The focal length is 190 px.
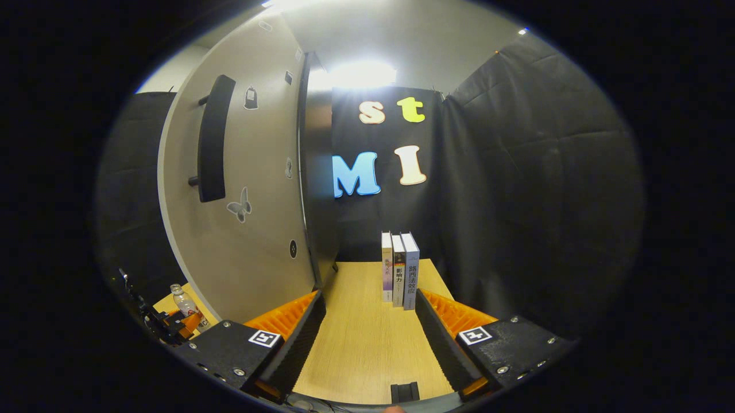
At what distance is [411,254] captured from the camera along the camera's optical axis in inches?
17.80

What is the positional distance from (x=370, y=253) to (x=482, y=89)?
1200 mm

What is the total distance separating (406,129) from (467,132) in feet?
1.290

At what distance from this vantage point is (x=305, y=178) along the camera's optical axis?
0.415m

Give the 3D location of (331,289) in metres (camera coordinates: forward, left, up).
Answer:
(0.619, 0.140, -0.336)

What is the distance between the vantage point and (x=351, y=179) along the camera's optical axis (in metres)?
1.039

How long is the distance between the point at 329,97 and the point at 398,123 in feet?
1.972

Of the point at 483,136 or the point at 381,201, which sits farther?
the point at 381,201

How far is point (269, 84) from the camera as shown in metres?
0.217

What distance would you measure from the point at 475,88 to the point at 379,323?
1235 mm

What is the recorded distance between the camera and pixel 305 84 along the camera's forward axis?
1.152ft

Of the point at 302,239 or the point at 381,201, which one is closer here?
the point at 302,239

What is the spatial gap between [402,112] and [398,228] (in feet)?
2.807

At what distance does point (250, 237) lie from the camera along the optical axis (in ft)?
0.704

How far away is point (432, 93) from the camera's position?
3.451ft

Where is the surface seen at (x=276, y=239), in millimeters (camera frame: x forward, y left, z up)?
(293, 164, -58)

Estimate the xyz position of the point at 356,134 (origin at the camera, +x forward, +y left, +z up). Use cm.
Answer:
(104.8, 8.0, 53.6)

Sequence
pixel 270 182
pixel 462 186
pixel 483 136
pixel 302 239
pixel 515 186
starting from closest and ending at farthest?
pixel 270 182 < pixel 302 239 < pixel 515 186 < pixel 483 136 < pixel 462 186

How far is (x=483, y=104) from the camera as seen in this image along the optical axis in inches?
24.66

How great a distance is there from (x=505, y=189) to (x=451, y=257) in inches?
19.76

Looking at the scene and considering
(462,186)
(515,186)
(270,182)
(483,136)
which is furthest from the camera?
(462,186)

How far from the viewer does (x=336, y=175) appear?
3.413ft

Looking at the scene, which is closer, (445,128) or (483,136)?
(483,136)
